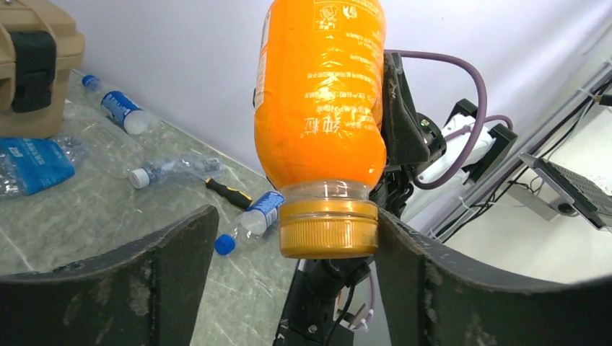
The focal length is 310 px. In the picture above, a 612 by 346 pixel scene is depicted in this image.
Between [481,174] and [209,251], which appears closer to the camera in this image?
[209,251]

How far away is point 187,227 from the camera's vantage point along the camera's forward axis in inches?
4.39

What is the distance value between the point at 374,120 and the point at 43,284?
0.356ft

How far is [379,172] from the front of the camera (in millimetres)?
126

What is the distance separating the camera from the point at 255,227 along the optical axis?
1.774ft

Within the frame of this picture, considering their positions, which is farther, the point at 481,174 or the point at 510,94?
the point at 510,94

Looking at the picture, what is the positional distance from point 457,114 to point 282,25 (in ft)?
1.203

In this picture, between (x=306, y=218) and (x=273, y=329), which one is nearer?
(x=306, y=218)

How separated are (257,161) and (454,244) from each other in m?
0.597

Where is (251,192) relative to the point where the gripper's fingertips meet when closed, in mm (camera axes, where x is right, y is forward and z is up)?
(-111, 530, -20)

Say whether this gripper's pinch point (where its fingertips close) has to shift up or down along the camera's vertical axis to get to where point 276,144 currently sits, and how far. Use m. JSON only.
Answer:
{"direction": "up", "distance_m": 0.029}

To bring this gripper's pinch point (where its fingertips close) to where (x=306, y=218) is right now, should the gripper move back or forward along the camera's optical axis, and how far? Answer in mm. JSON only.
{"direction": "back", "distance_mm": 35}

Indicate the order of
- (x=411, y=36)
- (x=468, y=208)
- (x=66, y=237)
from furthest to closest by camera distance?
1. (x=468, y=208)
2. (x=411, y=36)
3. (x=66, y=237)

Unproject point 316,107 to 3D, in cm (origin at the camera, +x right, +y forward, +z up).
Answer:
(0.4, 11.7, 2.5)

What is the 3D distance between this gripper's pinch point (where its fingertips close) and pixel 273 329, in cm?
37.7

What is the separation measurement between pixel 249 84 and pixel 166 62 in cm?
20.1

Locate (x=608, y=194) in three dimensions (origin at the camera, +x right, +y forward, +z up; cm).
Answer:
(71.4, 72.7, -4.5)

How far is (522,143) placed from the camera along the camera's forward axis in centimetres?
64.2

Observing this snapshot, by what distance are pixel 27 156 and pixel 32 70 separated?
12.7cm

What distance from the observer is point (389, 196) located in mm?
329

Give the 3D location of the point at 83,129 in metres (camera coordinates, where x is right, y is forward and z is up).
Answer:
(-0.416, 0.577, 0.086)

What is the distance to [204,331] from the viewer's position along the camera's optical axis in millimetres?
410

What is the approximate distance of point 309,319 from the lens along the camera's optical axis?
490 mm

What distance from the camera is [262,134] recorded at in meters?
0.126

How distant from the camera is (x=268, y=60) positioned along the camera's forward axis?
5.08 inches

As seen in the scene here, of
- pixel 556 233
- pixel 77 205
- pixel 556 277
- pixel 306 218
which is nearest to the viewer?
pixel 306 218

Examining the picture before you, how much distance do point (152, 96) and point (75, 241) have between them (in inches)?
17.52
